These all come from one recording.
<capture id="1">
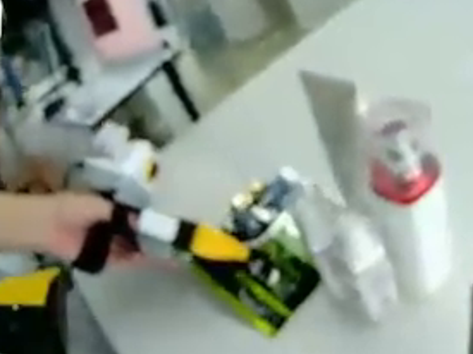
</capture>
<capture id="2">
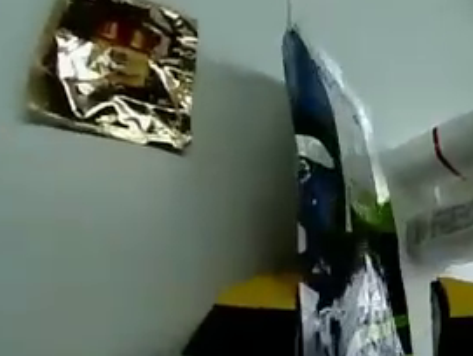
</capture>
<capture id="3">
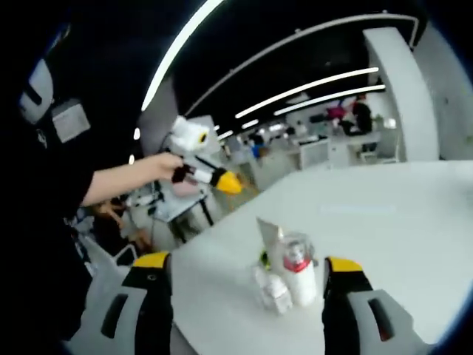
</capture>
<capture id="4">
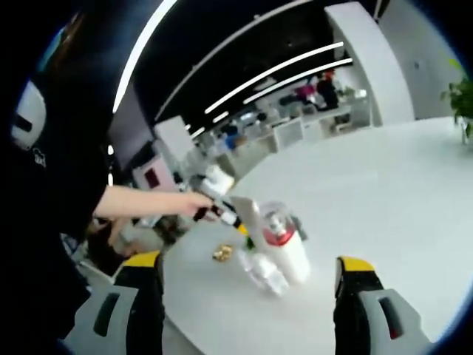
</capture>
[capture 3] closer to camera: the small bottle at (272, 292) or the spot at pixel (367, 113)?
The small bottle at (272, 292).
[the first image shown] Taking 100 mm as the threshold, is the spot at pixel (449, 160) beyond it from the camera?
Yes.
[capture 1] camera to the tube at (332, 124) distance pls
Roughly 232 mm.
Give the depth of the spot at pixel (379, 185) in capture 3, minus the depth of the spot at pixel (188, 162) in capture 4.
-3464 mm.
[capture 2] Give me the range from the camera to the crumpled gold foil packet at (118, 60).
Roughly 127 mm.
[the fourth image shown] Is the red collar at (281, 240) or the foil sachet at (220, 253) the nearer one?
The red collar.
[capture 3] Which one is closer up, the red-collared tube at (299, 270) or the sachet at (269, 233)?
The red-collared tube.
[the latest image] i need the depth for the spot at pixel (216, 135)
Roughly 4904 mm.
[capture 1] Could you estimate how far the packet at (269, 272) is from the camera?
Roughly 336 mm.
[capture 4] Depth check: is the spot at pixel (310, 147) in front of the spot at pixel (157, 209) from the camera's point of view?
No.
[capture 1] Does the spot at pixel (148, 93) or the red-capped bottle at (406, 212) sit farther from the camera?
The spot at pixel (148, 93).
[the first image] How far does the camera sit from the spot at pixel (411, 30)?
Roughly 653 mm.
